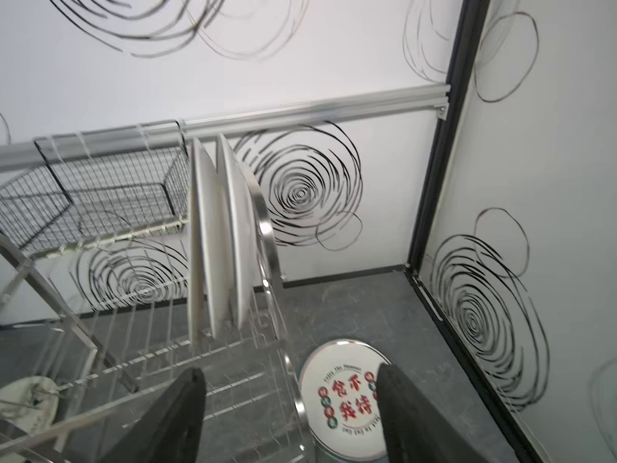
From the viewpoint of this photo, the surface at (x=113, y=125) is 0.463 m away.
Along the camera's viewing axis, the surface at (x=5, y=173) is 0.474 m out.
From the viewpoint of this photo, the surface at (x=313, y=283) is 0.735 m away.
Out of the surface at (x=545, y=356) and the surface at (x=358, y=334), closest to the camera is the surface at (x=545, y=356).
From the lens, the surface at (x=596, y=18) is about 0.317 m away.
